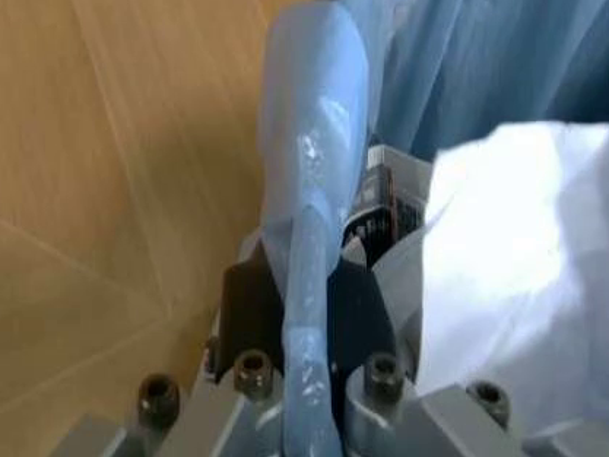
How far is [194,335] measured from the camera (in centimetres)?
33.4

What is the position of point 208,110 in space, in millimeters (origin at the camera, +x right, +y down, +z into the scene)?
(-78, -71, 380)

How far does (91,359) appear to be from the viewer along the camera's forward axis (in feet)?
1.008

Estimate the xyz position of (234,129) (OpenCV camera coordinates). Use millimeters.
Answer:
(-57, -60, 383)

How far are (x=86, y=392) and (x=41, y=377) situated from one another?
0.100 feet

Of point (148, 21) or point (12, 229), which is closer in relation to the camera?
point (12, 229)

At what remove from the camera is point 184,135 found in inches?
14.50

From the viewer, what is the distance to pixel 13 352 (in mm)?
294

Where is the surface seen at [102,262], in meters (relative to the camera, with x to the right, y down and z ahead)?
(-0.143, 0.018, 0.324)

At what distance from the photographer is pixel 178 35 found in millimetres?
386

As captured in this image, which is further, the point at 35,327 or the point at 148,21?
the point at 148,21

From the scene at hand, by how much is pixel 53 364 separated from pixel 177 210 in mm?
119

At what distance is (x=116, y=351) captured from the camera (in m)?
0.314

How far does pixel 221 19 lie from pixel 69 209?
6.84 inches

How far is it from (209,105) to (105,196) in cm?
10.0

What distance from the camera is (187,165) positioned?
36.3 centimetres

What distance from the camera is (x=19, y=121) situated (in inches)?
12.96

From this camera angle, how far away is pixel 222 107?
38.5cm

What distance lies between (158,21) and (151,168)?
0.098 meters

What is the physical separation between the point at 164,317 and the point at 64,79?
0.518 feet
